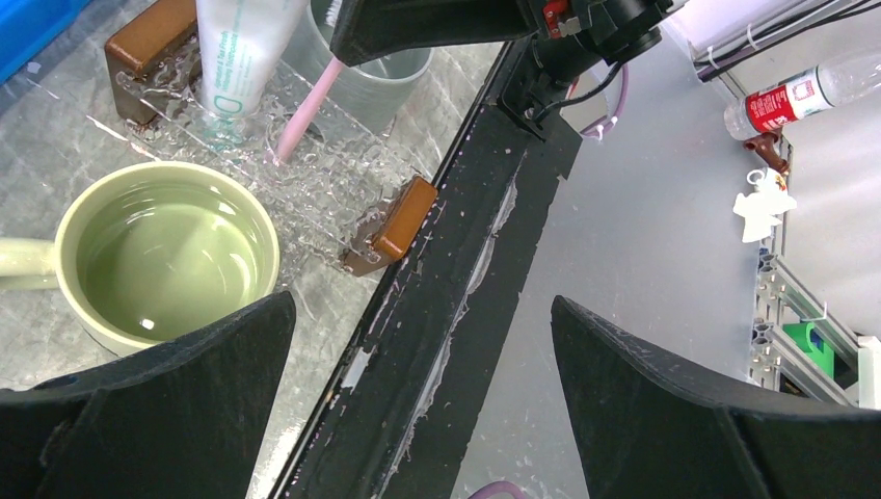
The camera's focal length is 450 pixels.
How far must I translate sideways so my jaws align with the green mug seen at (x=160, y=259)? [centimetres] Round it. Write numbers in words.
left seventeen centimetres
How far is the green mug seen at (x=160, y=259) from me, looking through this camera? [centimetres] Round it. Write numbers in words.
twenty-seven centimetres
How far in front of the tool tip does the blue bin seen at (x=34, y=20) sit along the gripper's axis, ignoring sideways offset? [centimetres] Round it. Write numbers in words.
seventeen centimetres
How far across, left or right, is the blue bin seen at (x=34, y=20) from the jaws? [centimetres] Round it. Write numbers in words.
left twenty-two centimetres
